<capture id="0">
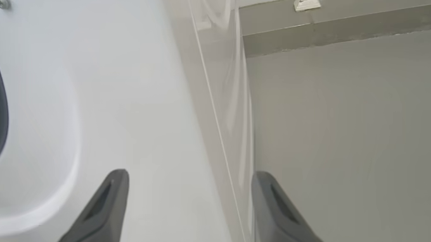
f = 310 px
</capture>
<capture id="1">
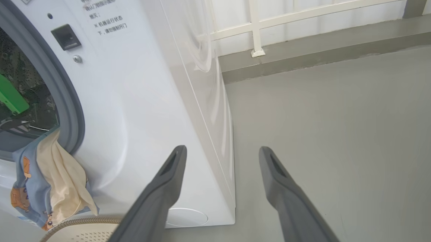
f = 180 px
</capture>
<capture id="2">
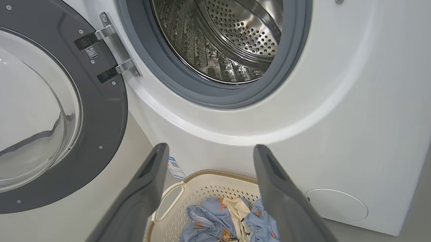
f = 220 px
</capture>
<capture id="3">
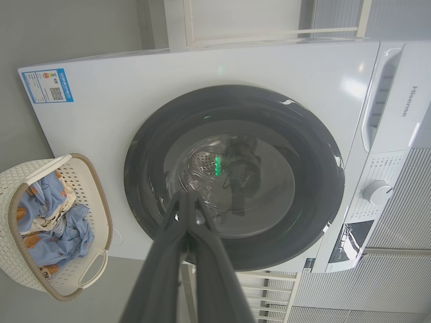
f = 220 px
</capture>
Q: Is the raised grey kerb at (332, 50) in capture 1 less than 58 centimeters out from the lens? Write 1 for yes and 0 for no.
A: 0
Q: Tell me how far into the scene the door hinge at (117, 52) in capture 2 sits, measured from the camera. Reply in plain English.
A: Looks like 42.8 centimeters.
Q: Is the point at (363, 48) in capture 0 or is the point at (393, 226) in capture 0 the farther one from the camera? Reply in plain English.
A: The point at (363, 48) in capture 0 lies farther out.
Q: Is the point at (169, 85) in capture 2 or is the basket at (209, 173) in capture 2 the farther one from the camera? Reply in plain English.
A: My answer is the basket at (209, 173) in capture 2.
